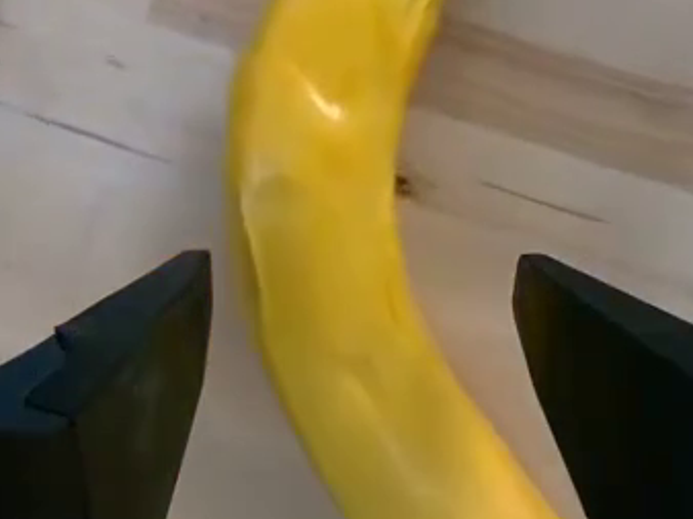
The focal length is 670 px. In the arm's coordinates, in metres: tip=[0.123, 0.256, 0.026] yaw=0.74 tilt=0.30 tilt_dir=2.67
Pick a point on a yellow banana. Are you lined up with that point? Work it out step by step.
Yellow banana: pixel (419, 468)
Where the gripper would land: (378, 276)
Gap right in the image ≈ 0.007 m
Gap up in the image ≈ -0.034 m
Image right, in the arm's axes = (cos(yaw), sin(yaw)) = (cos(0.74), sin(0.74)) = (0.738, 0.674)
Image up, in the arm's axes = (-sin(yaw), cos(yaw)) = (-0.674, 0.738)
Move = gap right · image right + gap up · image up = 0.007 · (0.738, 0.674) + (-0.034) · (-0.674, 0.738) = (0.028, -0.020) m
Target = tip + move = (0.123, 0.256) + (0.028, -0.020) = (0.151, 0.236) m
Length of the move = √(0.028² + (-0.020)²) = 0.034 m
Lined up (within 0.02 m)? 0.034 ≥ 0.02, so no
